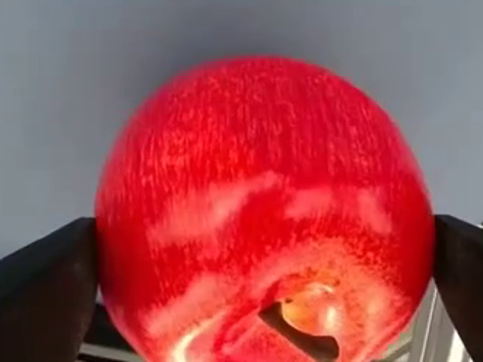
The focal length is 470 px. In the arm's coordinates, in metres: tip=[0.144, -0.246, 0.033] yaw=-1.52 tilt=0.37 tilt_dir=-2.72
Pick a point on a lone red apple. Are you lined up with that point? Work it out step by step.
Lone red apple: at (266, 228)
Where the gripper would land: (260, 239)
Gap right in the picture ≈ -0.005 m
Gap up in the picture ≈ 0.024 m
Picture right, in the arm's axes = (cos(yaw), sin(yaw)) = (cos(-1.52), sin(-1.52)) = (0.051, -0.999)
Picture up, in the arm's axes = (-sin(yaw), cos(yaw)) = (0.999, 0.051)
Move = gap right × picture right + gap up × picture up = -0.005 × (0.051, -0.999) + 0.024 × (0.999, 0.051) = (0.024, 0.006) m
Target = tip + move = (0.144, -0.246) + (0.024, 0.006) = (0.168, -0.240) m
Distance to move = √(0.024² + 0.006²) = 0.025 m
Lined up (within 0.02 m)? 0.025 ≥ 0.02, so no
